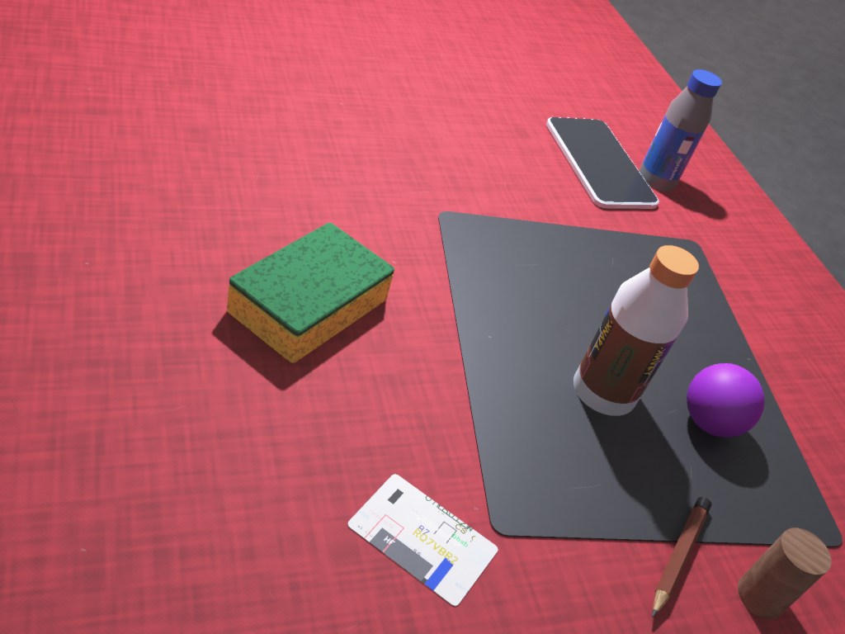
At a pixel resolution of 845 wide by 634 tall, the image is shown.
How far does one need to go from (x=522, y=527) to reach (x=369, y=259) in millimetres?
240

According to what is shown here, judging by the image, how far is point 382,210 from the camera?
79.2 cm

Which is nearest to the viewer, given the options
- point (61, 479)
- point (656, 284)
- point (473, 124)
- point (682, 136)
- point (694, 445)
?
point (61, 479)

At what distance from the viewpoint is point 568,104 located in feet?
3.328

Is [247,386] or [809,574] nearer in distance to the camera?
[809,574]

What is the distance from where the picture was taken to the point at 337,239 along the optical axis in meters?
0.693

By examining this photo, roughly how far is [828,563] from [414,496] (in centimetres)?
26.3

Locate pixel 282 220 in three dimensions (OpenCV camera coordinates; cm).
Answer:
(-12.2, -8.4, 75.1)

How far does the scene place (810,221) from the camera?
2.337 meters

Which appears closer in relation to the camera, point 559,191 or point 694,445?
point 694,445

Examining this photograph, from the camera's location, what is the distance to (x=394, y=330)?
68.5 centimetres

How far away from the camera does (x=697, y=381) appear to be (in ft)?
2.168

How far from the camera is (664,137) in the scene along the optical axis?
2.913 feet

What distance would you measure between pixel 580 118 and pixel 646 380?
430 mm

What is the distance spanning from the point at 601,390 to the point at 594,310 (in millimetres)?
118

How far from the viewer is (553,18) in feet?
3.863

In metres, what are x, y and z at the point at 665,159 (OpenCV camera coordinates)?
(0.252, -0.163, 0.898)
